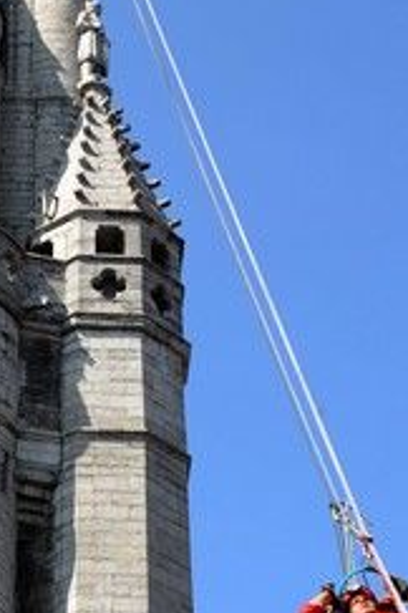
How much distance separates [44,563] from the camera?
20431 millimetres

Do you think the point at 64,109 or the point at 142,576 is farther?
the point at 64,109

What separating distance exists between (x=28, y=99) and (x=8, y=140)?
749 mm

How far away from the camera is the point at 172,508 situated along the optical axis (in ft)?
69.0

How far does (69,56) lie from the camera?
2567cm

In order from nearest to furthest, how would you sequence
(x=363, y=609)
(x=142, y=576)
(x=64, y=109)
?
(x=363, y=609), (x=142, y=576), (x=64, y=109)

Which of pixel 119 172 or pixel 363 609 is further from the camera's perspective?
pixel 119 172

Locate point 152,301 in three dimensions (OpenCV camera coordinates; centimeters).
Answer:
(-60, -6, 2264)

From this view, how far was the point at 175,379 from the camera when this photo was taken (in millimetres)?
22319

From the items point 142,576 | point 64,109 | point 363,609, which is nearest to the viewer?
point 363,609

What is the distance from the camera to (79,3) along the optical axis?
2635 cm

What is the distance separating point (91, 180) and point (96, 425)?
3595 mm

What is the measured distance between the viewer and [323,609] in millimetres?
9946

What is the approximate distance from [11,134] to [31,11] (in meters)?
2.21

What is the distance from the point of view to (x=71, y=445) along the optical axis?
21.1 m

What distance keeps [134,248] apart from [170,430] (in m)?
2.41

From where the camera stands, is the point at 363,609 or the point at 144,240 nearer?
the point at 363,609

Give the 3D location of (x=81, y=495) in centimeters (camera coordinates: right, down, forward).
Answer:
(-129, 198, 2062)

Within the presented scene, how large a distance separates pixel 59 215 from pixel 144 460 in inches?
149

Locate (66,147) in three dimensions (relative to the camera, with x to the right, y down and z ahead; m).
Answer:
(-1.74, -2.01, 24.59)

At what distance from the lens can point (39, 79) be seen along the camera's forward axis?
2536 cm

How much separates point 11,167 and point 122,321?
339 centimetres

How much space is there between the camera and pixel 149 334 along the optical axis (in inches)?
873
